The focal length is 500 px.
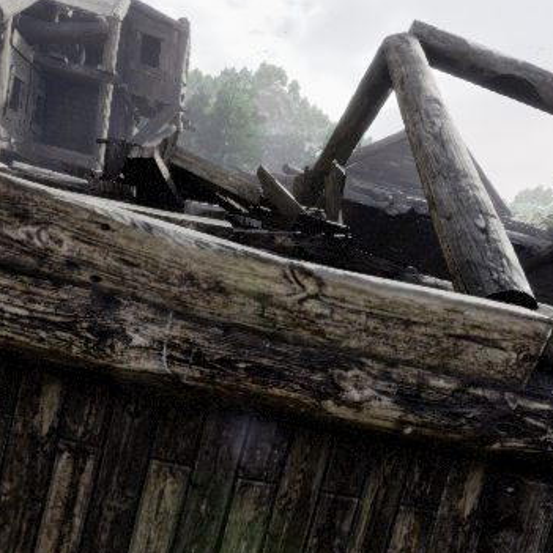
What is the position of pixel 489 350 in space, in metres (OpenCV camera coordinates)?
(1.13, 0.41, 2.73)

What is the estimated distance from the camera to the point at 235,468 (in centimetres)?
258

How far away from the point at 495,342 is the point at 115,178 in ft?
17.2

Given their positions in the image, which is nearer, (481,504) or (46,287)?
(46,287)

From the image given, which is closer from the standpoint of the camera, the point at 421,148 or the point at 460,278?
the point at 460,278

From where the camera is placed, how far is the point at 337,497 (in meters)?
2.68

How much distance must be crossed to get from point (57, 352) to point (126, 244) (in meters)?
0.60

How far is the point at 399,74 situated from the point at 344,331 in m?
4.70

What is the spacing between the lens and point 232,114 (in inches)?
1492

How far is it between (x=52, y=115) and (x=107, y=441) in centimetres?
1951

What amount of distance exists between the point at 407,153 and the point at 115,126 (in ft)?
38.1

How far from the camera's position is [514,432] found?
8.84ft

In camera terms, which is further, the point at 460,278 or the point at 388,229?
the point at 388,229

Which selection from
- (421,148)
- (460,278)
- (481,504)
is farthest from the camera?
(421,148)

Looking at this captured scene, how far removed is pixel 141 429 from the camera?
2.49m

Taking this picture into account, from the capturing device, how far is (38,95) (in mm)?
17866

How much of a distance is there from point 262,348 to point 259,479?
74cm

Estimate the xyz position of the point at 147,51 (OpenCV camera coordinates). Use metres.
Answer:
(-5.83, -9.88, 23.85)

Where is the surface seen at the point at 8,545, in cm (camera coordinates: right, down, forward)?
(-140, 141, 240)

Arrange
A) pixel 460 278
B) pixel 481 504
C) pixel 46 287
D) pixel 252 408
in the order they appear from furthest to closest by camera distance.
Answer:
pixel 460 278 → pixel 481 504 → pixel 252 408 → pixel 46 287

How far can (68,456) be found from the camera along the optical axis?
2436mm

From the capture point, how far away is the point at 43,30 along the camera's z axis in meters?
16.8

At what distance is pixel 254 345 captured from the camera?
2.48 meters
